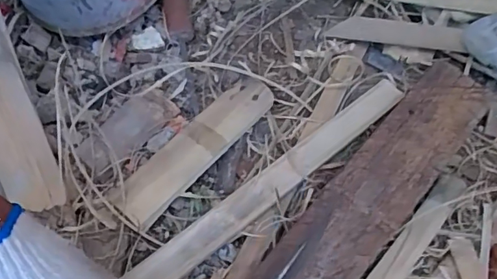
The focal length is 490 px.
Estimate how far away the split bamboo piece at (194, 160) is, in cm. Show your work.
Endpoints: (124, 214), (259, 81)
Real size: about 17.6 cm
Size in the image = sqrt((259 - 124)^2 + (214 - 81)^2) = 190 px
Depth = focal length * real size / size in the image = 490 * 17.6 / 190 = 45.4 cm
